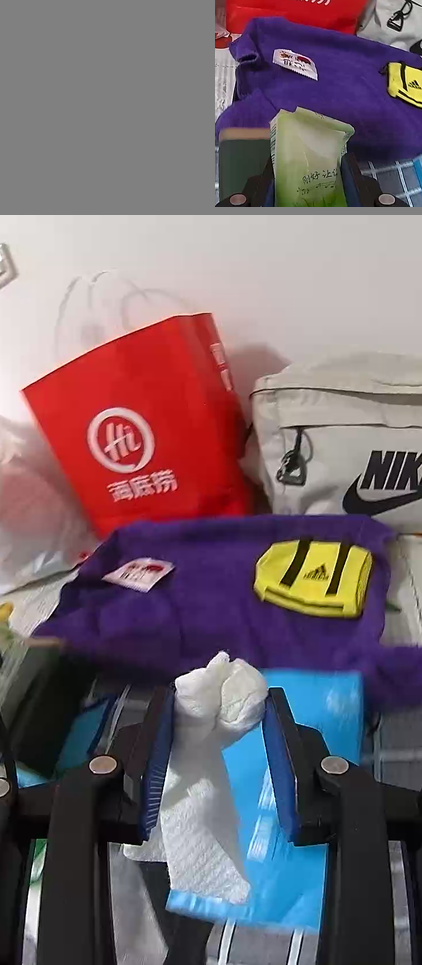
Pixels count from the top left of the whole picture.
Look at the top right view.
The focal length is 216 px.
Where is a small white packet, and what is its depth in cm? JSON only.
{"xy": [296, 64], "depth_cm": 29.2}
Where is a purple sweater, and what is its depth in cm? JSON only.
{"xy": [350, 85], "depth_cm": 32.2}
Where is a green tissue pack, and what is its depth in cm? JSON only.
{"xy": [311, 183], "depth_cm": 10.0}
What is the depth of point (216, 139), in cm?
20.7
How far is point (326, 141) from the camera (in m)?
0.110
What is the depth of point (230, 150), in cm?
15.5
